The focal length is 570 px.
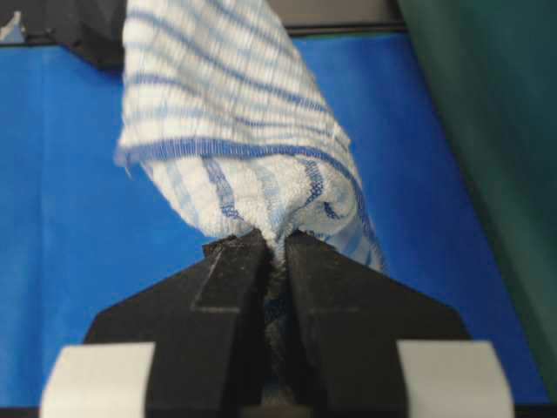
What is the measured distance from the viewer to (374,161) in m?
0.436

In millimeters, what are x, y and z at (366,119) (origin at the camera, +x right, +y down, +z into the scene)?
(73, -77, 447)

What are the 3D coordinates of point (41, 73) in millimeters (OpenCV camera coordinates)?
(-178, -109, 430)

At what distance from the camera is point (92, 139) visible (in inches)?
16.38

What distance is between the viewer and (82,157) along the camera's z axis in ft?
1.350

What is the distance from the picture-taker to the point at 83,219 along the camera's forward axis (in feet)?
1.297

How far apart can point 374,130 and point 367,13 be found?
9.9cm

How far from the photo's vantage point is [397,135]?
44.5 centimetres

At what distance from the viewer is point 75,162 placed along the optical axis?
0.410 metres

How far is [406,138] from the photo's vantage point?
44.5 centimetres

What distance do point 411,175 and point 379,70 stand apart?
9.2cm

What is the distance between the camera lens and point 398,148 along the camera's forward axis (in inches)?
17.39

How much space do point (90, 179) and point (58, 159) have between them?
0.029 meters

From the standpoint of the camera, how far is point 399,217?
1.386ft

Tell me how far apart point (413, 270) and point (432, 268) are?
0.044 ft

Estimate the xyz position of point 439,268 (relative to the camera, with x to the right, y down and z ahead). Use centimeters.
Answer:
(12.0, 3.7, 41.1)
